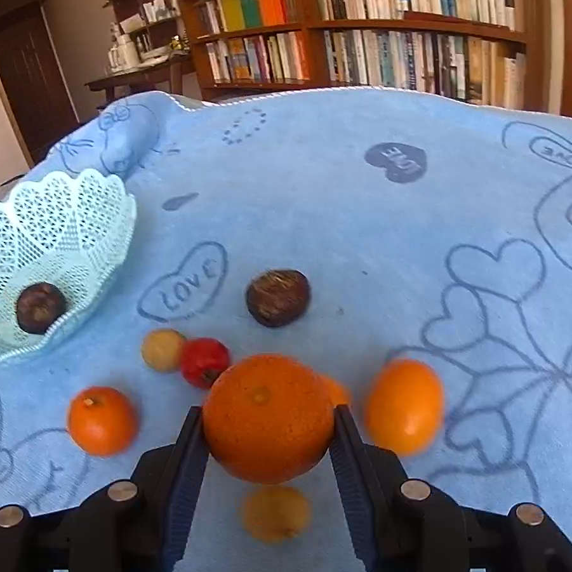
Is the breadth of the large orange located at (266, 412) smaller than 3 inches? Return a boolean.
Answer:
True
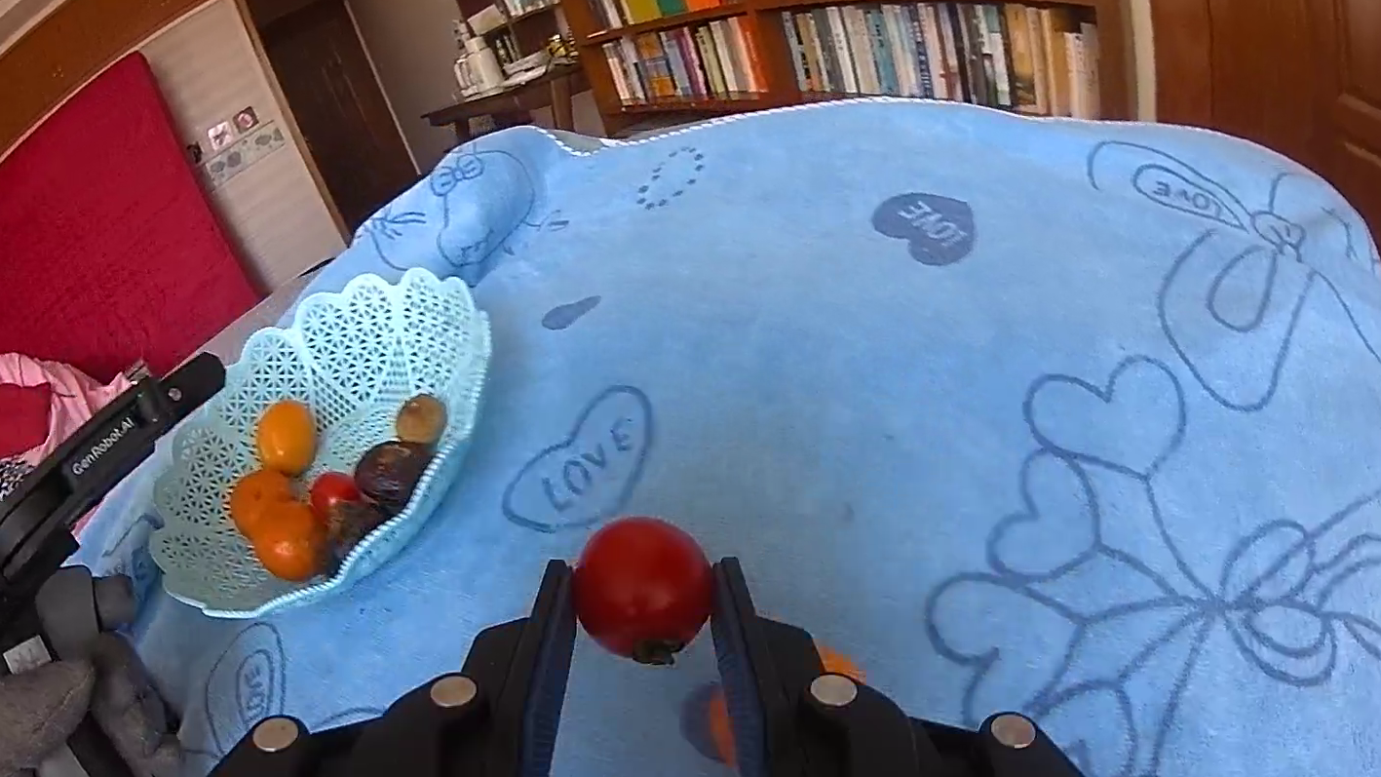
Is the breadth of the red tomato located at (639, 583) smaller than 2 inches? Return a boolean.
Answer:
True
